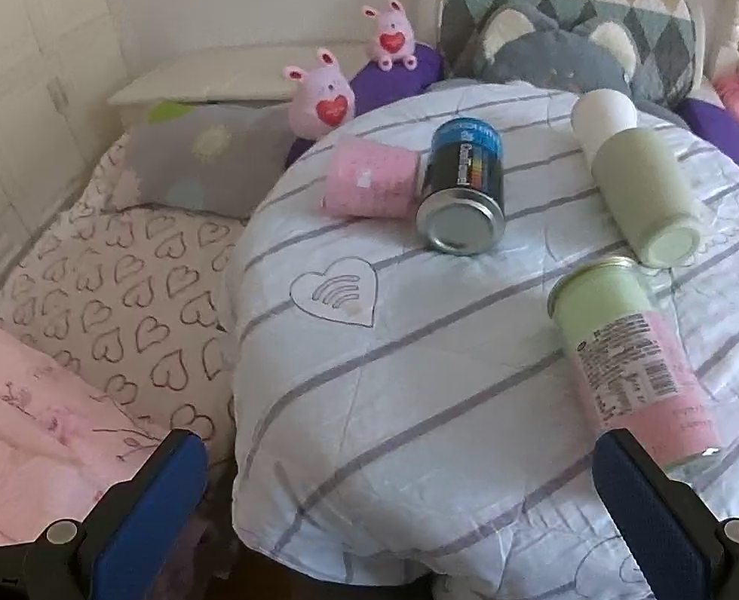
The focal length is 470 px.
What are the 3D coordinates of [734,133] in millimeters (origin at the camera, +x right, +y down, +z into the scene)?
(782, -363, 725)

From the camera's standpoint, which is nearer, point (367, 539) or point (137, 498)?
point (137, 498)

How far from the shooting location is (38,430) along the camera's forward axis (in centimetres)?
51.8

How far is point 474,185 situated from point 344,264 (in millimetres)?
112

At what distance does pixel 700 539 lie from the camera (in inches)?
2.28

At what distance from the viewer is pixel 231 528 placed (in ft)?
2.551

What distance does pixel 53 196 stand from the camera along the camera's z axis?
1540mm

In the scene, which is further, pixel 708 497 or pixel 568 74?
pixel 568 74

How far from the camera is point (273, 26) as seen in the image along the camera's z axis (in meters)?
1.398

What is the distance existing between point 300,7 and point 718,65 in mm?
1307

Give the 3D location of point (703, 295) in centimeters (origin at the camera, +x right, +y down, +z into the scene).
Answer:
(26.0, -0.4, 29.5)

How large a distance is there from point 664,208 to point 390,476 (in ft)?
0.877

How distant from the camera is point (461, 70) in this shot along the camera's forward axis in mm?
1020

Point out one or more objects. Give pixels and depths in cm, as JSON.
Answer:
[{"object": "black-and-blue can", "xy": [464, 188], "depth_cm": 30.4}, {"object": "pale green bottle", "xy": [642, 192], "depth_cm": 30.4}, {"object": "pink cup", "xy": [366, 179], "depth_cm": 34.3}, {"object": "pink-and-green cup", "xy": [632, 362], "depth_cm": 20.4}, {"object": "striped cloth", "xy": [408, 407], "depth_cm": 26.6}]

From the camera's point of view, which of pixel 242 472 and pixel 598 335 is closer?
pixel 598 335

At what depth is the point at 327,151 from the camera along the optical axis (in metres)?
0.459

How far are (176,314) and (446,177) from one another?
750mm

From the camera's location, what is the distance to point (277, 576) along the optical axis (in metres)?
0.809
